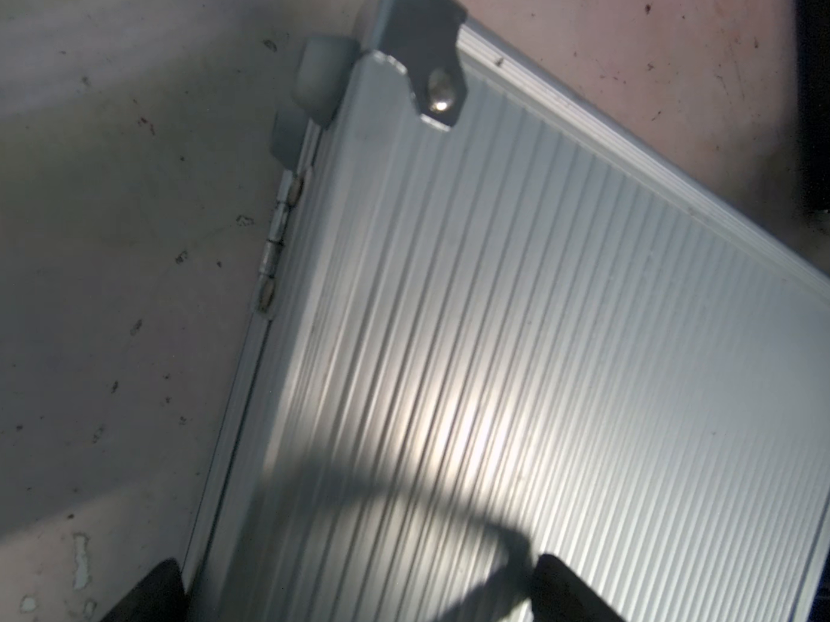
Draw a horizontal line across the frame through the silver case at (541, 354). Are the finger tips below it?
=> yes
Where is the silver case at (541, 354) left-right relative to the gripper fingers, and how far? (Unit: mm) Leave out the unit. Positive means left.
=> -41
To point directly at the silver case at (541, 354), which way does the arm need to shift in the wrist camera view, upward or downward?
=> up
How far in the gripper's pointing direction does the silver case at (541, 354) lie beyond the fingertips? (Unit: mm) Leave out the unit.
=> 16
